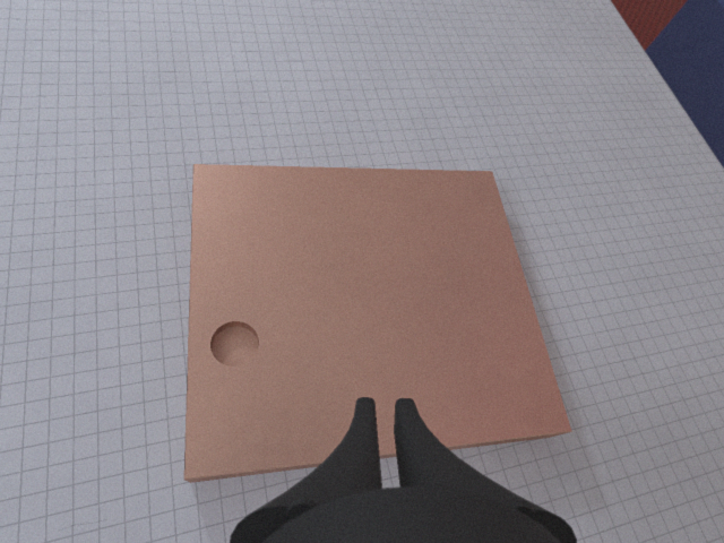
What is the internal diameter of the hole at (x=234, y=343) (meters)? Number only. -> 0.023
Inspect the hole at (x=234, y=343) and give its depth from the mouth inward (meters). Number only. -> 0.008
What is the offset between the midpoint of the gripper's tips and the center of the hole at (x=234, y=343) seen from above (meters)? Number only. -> 0.070
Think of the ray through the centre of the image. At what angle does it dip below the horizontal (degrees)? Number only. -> 61
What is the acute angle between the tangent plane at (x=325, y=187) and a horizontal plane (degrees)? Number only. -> 0
